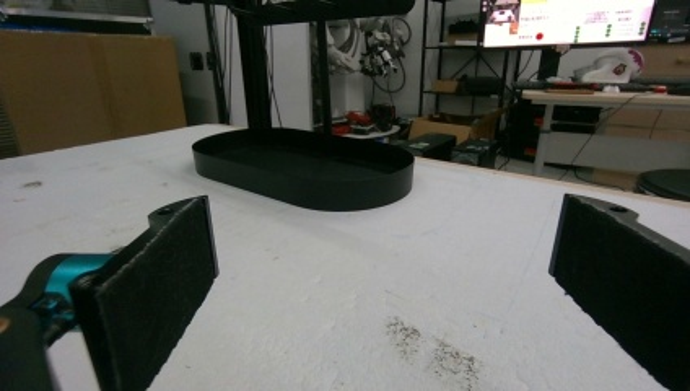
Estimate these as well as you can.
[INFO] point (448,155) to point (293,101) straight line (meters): 1.36
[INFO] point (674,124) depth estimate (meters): 1.38
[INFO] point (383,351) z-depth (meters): 0.17
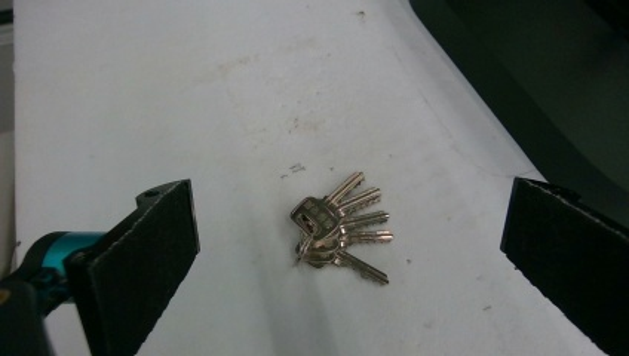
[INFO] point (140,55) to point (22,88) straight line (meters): 0.08
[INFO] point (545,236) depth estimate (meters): 0.08
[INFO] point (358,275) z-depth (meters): 0.17
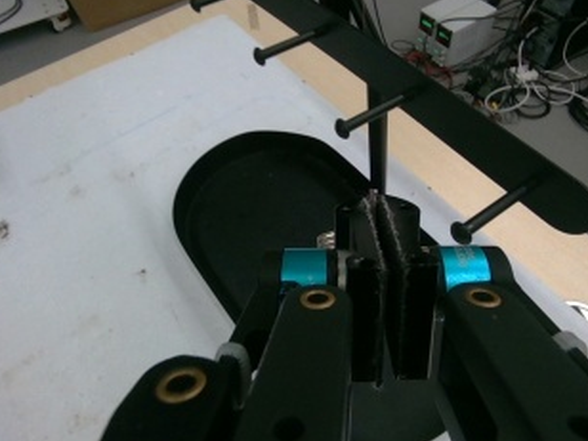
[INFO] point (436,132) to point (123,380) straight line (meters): 0.28
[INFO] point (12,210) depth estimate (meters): 0.42
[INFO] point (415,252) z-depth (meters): 0.08
